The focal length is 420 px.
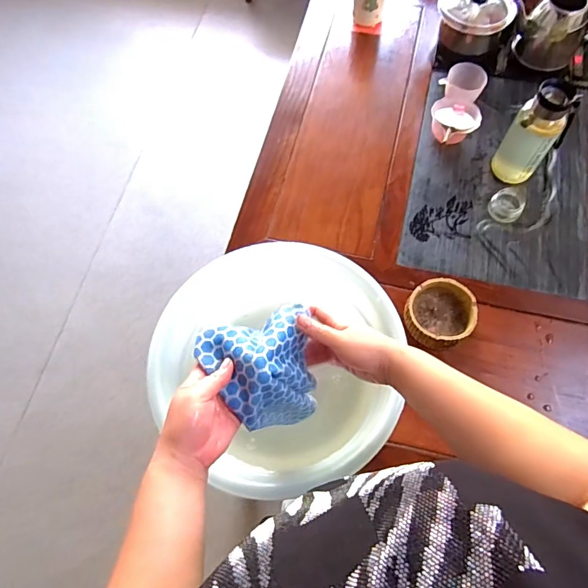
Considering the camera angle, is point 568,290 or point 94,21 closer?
point 568,290

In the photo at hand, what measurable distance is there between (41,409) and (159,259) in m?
0.65

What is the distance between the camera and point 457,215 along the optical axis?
33.92 inches

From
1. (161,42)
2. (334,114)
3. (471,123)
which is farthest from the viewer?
(161,42)

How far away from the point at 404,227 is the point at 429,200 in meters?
0.09

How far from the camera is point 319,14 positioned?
109.0 cm

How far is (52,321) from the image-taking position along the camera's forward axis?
1578 mm

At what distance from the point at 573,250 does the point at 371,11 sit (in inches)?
28.14

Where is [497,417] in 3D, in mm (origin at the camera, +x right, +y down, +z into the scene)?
(198, 121, 398)

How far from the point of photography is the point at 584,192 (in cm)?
84.3

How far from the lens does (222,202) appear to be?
173.4cm

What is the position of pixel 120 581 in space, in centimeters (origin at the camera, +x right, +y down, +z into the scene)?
(-15.0, 25.0, 36.3)

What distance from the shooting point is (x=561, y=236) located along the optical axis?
0.81 meters

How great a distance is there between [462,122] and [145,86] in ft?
5.31

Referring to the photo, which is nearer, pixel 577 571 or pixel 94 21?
pixel 577 571

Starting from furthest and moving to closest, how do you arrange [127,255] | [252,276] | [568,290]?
[127,255]
[568,290]
[252,276]

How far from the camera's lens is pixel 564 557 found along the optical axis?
0.699 ft

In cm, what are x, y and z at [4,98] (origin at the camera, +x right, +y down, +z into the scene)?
(-129.7, -87.6, 197.7)

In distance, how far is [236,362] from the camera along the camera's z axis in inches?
18.78

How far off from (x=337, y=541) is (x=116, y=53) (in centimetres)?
238.1

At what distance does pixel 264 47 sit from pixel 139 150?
2.550 feet

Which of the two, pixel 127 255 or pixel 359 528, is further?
pixel 127 255

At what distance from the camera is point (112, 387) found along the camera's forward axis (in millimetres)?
1526
